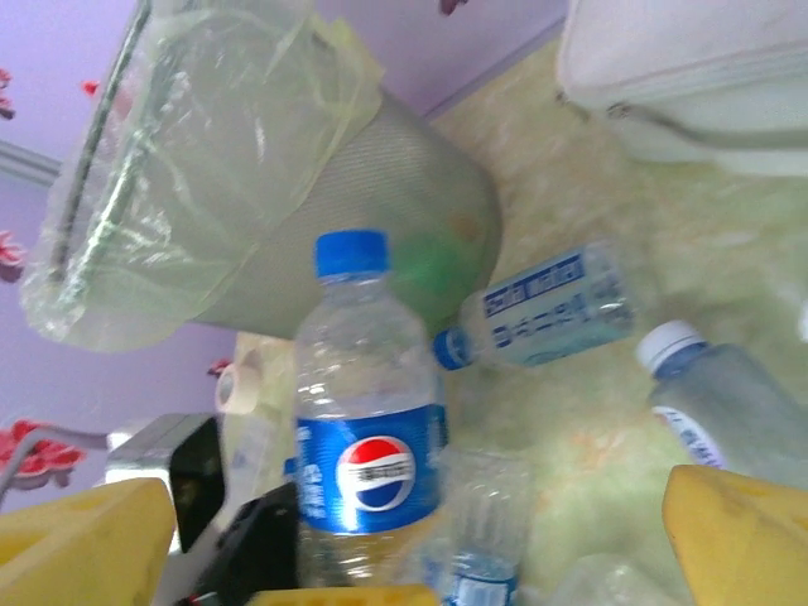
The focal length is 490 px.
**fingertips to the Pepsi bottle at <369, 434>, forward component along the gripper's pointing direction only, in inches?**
2.8 inches

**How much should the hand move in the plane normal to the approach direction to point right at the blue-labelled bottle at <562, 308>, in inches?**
right 3.6 inches and down 2.1 inches

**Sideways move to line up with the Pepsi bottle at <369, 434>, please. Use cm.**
left 1.5 centimetres

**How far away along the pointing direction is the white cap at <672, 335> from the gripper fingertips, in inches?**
6.3 inches

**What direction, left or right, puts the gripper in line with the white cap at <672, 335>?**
right

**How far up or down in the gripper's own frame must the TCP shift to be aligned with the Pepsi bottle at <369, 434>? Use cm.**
down 4.4 centimetres

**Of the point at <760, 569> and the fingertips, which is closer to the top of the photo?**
the fingertips

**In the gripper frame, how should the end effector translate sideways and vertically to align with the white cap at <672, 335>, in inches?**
right 5.5 inches and down 2.1 inches

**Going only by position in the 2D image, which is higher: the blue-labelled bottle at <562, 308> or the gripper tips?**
the blue-labelled bottle at <562, 308>

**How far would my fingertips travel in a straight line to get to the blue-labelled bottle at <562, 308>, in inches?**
8.8 inches

